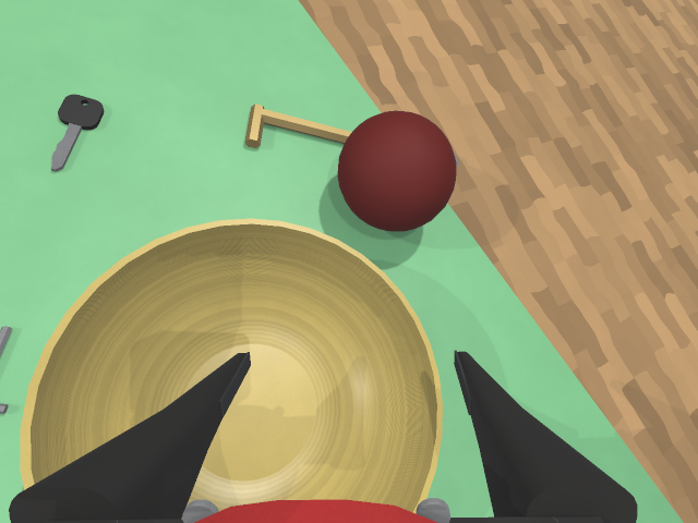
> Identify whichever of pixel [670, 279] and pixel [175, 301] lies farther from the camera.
pixel [670, 279]
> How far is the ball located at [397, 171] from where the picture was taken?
25.2 cm
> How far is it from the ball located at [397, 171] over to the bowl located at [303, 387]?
12.9 cm
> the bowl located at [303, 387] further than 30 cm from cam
no
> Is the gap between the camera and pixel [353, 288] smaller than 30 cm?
yes
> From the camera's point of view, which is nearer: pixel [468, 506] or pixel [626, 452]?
pixel [468, 506]
